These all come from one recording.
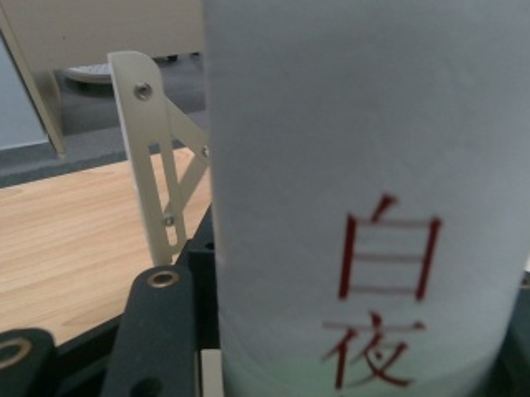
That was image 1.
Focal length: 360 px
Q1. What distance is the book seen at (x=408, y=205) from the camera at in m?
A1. 0.049

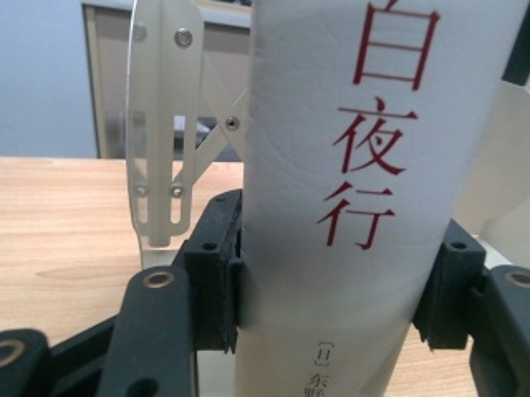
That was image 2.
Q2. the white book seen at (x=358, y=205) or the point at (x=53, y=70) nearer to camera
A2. white book seen at (x=358, y=205)

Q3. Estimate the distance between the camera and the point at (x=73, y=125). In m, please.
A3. 1.223

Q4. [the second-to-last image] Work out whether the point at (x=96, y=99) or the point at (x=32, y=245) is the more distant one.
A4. point at (x=96, y=99)

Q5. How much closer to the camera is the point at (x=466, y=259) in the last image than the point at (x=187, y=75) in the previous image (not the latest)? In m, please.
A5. 1.681

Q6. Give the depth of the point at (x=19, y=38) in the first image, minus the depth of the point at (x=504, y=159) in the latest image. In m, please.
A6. 0.862

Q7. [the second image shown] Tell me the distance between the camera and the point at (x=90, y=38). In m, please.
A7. 1.121

